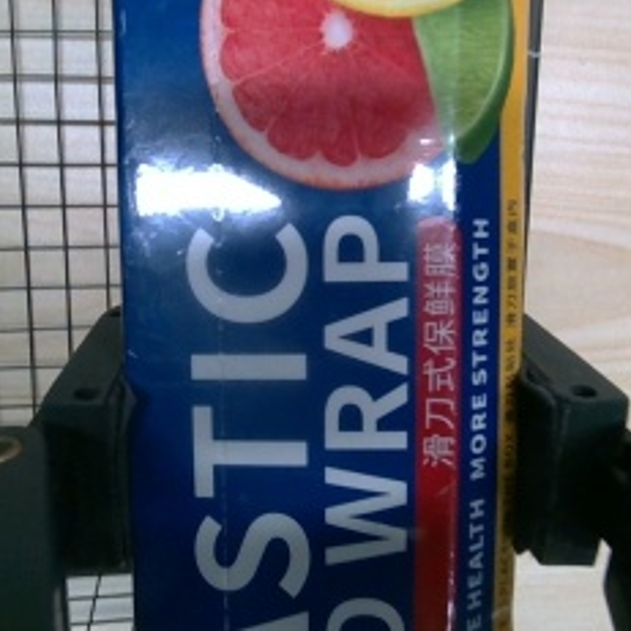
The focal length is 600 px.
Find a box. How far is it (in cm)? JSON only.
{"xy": [320, 94], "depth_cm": 6.5}
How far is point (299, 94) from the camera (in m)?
0.07
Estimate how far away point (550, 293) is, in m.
0.21
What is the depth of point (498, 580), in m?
0.07
